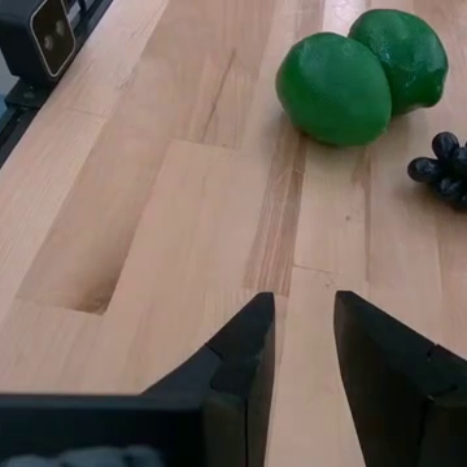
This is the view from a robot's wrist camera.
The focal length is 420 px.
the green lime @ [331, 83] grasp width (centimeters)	7.9
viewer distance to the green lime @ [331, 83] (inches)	10.3
